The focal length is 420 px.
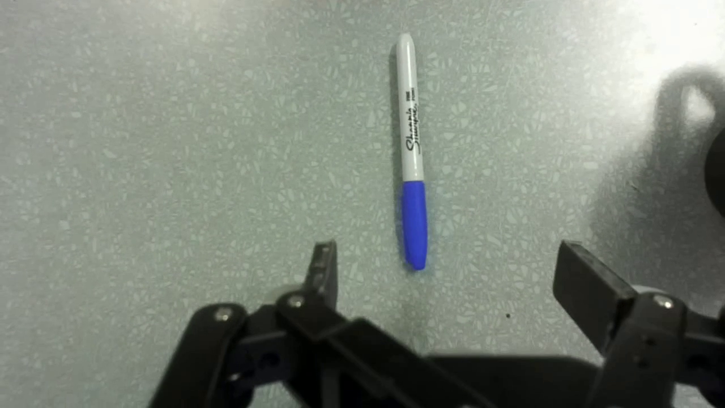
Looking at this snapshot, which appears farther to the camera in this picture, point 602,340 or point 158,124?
point 158,124

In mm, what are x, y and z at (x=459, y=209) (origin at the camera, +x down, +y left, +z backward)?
(3, -58, -252)

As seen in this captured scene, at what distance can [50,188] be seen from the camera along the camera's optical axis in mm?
286

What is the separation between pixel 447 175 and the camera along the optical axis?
9.93 inches

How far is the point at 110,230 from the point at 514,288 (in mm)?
265

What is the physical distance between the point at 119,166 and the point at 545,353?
0.299 m

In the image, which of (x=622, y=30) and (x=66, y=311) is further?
(x=66, y=311)

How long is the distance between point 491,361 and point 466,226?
0.163 metres

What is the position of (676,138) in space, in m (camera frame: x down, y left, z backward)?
(-0.038, -0.176, -0.235)

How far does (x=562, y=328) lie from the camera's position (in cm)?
24.7

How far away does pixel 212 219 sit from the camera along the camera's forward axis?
272 millimetres

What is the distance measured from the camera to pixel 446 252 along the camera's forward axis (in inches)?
9.99

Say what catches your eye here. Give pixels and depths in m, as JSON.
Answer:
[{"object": "pen", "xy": [412, 158], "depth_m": 0.251}]

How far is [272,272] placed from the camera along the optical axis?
268 millimetres

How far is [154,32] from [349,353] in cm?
27.1

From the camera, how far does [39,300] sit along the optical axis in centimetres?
28.9

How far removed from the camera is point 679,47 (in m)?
0.233

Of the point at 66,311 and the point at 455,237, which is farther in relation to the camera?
the point at 66,311
